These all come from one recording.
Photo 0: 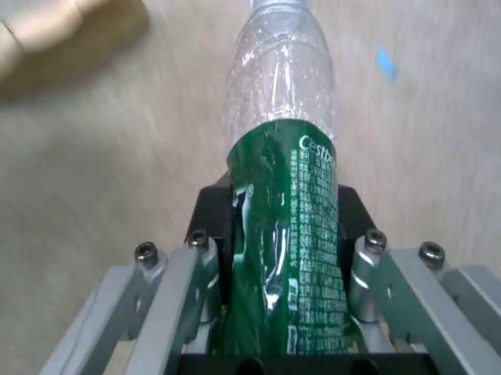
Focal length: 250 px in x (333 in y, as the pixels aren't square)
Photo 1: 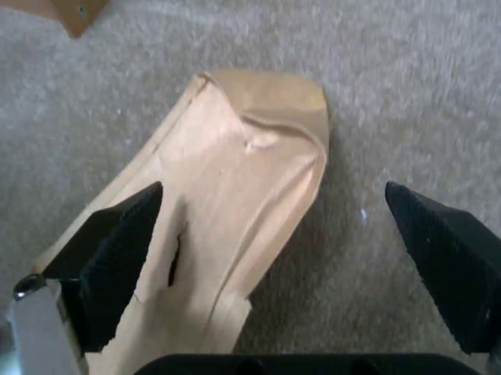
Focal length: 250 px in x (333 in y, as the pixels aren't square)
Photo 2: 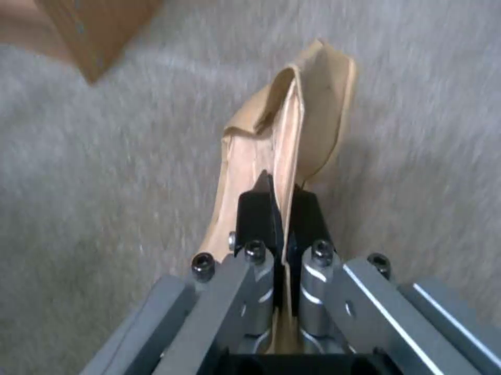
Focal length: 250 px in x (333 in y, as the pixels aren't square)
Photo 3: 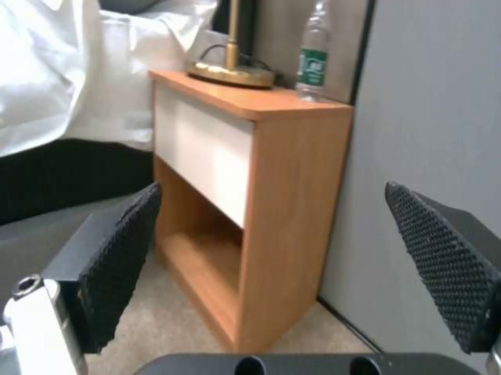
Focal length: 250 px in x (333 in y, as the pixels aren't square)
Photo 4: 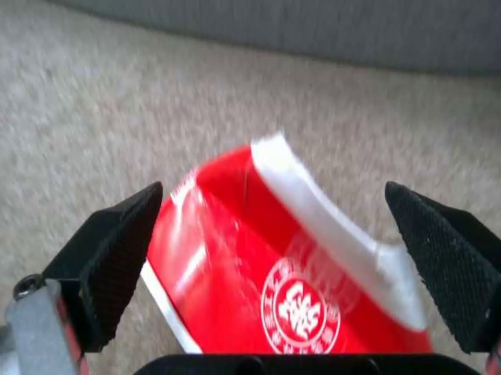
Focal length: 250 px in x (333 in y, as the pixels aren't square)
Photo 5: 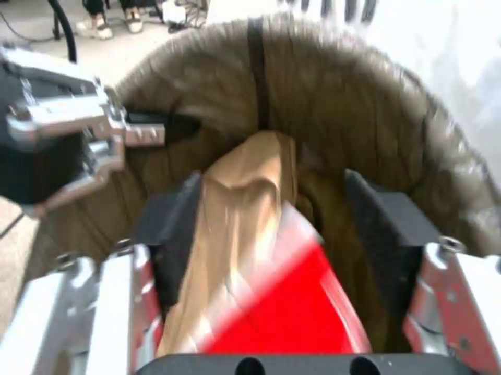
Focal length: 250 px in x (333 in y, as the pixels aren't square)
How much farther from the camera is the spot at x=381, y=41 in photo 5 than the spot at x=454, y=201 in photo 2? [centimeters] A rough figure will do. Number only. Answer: 19
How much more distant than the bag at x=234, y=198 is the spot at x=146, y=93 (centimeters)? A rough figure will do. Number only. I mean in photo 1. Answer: 11
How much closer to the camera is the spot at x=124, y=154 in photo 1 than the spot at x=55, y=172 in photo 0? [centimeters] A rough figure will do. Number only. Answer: 8
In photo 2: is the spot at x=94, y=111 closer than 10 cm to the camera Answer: No.
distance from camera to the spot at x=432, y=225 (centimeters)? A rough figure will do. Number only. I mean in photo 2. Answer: 17
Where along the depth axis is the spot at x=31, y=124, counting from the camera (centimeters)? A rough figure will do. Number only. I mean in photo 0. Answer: 31
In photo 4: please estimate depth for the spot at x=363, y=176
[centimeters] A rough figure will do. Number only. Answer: 19
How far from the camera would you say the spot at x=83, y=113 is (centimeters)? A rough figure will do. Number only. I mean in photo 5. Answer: 14
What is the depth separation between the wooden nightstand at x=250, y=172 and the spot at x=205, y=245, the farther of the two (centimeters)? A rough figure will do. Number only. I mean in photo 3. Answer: 36
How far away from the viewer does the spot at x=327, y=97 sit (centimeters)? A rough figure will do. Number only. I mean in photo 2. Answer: 13
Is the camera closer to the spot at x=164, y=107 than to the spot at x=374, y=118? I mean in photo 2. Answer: No.
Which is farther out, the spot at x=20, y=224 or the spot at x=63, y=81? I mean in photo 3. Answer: spot at x=20, y=224
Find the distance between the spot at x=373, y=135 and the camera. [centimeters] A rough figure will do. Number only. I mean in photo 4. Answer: 21
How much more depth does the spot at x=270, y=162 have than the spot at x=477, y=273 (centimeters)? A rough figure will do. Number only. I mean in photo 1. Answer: 4
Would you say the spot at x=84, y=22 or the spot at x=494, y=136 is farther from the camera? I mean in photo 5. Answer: spot at x=84, y=22
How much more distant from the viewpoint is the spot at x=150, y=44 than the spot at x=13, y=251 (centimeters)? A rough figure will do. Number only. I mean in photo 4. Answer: 9
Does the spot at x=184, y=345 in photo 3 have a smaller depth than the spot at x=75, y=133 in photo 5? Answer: No.
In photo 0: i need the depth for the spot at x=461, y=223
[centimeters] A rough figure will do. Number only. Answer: 26
